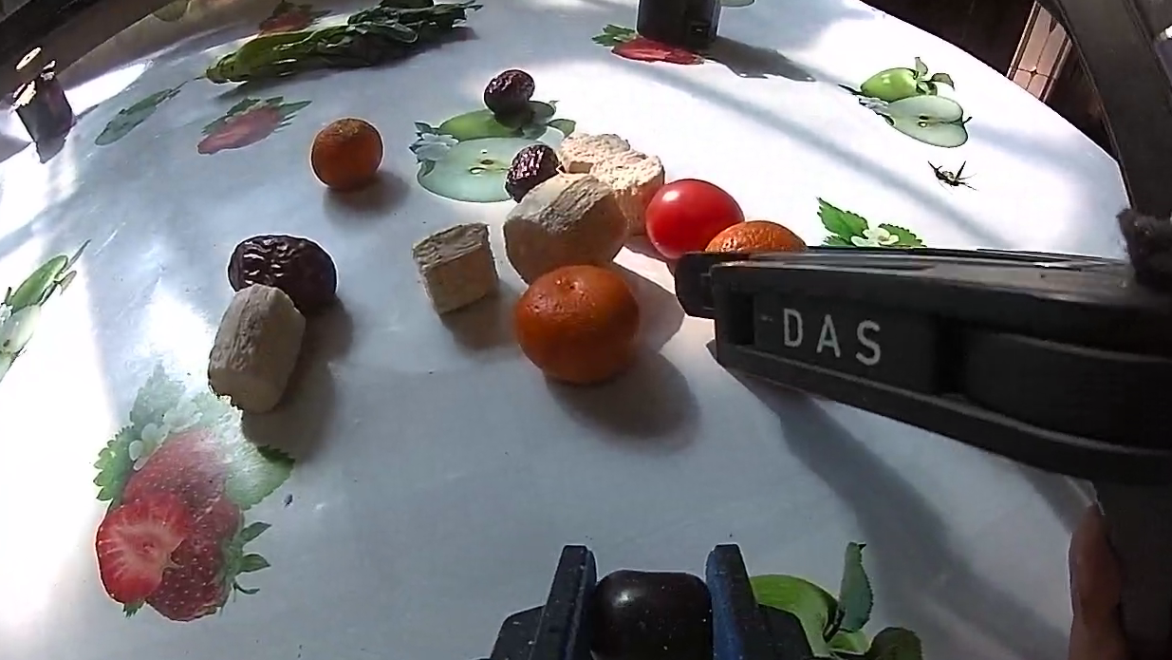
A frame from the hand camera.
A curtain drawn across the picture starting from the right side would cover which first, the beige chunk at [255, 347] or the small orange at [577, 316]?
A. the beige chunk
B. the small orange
B
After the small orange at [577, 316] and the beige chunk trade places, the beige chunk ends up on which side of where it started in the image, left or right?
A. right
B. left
A
